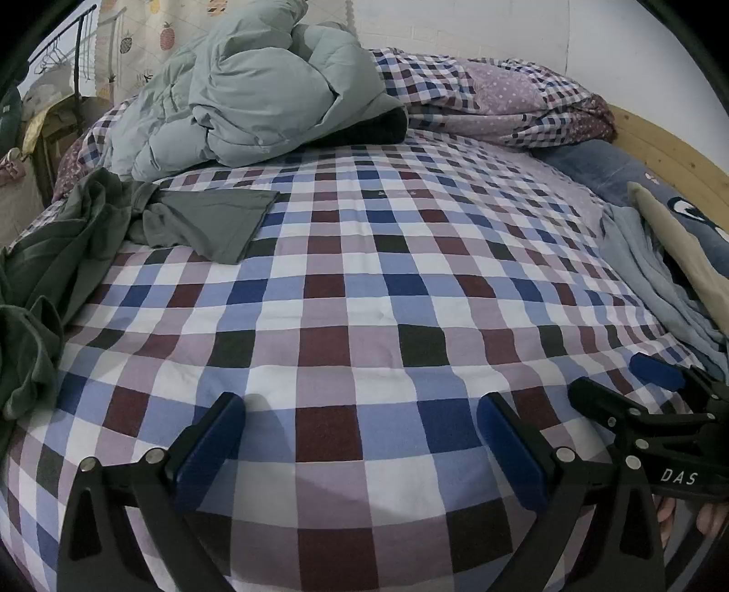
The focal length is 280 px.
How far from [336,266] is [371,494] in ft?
0.458

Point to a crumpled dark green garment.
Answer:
(69, 255)

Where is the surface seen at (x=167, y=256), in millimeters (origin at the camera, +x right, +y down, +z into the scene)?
(-159, -50, 190)

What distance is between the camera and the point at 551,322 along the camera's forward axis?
159 mm

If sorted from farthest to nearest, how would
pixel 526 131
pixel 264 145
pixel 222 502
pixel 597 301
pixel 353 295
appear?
pixel 526 131 > pixel 264 145 > pixel 597 301 > pixel 353 295 > pixel 222 502

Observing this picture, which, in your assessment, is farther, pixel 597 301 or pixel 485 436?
pixel 597 301

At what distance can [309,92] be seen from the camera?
0.258 m

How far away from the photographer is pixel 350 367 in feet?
0.397

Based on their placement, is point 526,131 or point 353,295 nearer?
point 353,295

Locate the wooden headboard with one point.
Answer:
[675,150]

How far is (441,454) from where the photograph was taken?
8.9 cm

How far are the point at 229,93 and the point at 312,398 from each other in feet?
1.238

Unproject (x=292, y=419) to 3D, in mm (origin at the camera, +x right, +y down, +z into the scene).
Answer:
(-25, 38, 97)

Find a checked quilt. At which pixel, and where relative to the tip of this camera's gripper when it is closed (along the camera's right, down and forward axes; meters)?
(501, 96), offset (0.379, -0.617, 0.365)

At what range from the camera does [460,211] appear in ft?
0.828

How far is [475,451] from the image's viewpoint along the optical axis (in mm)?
89

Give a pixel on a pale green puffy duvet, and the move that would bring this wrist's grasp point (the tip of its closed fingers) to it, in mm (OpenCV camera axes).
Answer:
(255, 91), offset (-126, -311, 114)

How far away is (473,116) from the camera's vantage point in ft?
1.739

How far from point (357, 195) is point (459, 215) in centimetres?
10.2

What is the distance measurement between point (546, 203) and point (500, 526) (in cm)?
42.9

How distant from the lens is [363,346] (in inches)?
5.23

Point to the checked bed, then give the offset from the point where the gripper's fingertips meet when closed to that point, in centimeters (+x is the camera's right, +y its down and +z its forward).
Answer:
(365, 296), offset (0.4, -4.6, 3.1)
